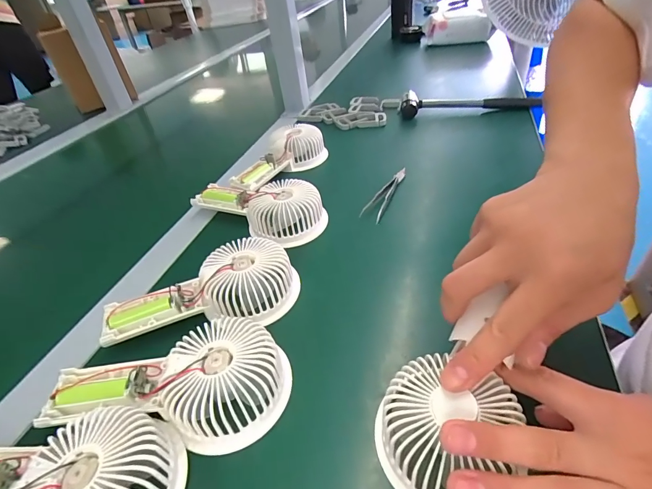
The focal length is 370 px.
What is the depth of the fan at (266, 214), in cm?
42.4
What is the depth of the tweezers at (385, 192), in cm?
45.0
